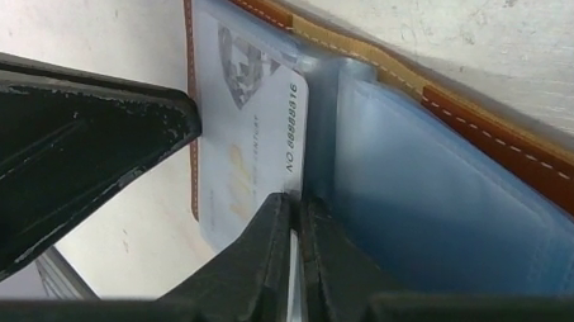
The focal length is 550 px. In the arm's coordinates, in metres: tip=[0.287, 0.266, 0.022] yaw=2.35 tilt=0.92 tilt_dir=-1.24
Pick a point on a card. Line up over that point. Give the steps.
Card: at (251, 95)
Where the gripper would land: (331, 187)
Error right in the picture ≈ -0.019 m
Error up in the picture ≈ 0.025 m
Picture right, in the arm's axes = (cos(yaw), sin(yaw)) = (cos(2.35), sin(2.35)) = (-0.703, 0.711)
Picture up, in the arm's axes = (-sin(yaw), cos(yaw)) = (-0.711, -0.703)
Move = error right × picture right + error up × picture up = -0.019 × (-0.703, 0.711) + 0.025 × (-0.711, -0.703) = (-0.004, -0.031) m
Target = tip + move = (0.287, 0.266) + (-0.004, -0.031) = (0.283, 0.235) m
Length of the move = √((-0.004)² + (-0.031)²) = 0.031 m
Lined up before moving (within 0.02 m)? 0.031 ≥ 0.02, so no
